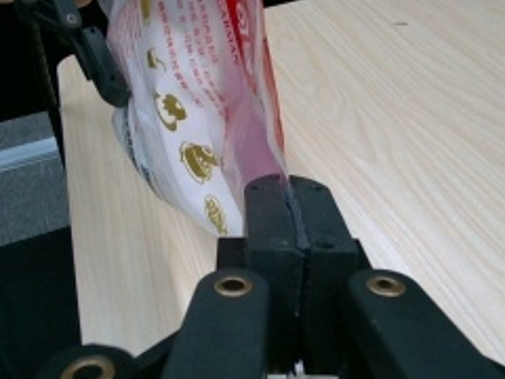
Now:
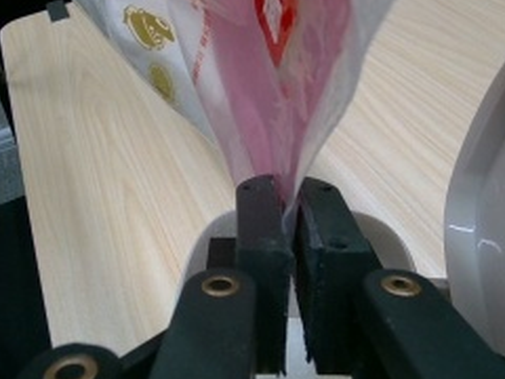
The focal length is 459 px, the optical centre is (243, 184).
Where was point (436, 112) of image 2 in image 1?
[489, 194]
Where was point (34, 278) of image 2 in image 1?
[69, 317]
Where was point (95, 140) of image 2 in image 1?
[143, 188]
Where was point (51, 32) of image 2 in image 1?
hidden
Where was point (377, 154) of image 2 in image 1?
[426, 234]
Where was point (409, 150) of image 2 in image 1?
[459, 233]
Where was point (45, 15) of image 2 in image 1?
hidden
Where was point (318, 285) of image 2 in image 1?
on the gripper
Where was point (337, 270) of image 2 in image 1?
on the gripper
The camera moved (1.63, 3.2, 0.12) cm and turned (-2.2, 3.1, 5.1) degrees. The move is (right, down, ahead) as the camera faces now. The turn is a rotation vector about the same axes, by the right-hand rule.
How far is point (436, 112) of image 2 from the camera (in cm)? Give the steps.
In image 1: (489, 194)
Lens distortion: small
Without the rotation = (489, 194) rotated by (2.2, -3.1, -5.1) degrees = (457, 156)
Shift in y = 156 - 112 = 44 px
Pixels from centre = 156 - 184 = -28 px
Depth = (focal length * move down - pixels from centre * move ahead) / shift = (459 * 3.2 - (-28) * 0.12) / 44 = (1468.8 - (-3.36)) / 44 = 1472.16 / 44 = 33.5 cm
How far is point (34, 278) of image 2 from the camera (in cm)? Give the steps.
In image 1: (69, 317)
Lens distortion: small
Without the rotation = (69, 317) rotated by (2.2, -3.1, -5.1) degrees = (54, 317)
Shift in y = 317 - 278 = 39 px
Pixels from centre = 317 - 184 = 133 px
Depth = (focal length * move down - pixels from centre * move ahead) / shift = (459 * 3.2 - 133 * 0.12) / 39 = (1468.8 - 15.96) / 39 = 1452.84 / 39 = 37.3 cm
